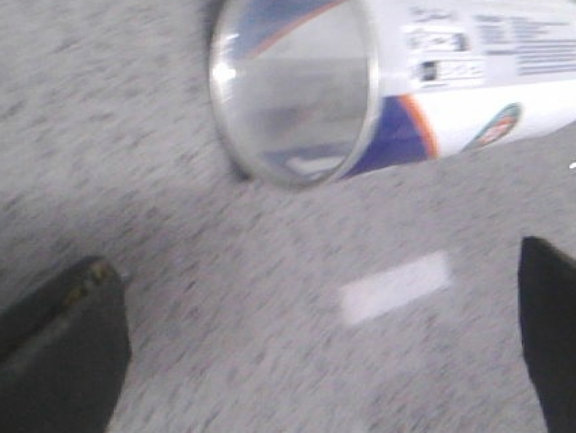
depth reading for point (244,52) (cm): 23.2
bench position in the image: Not in this picture
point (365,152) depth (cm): 20.1
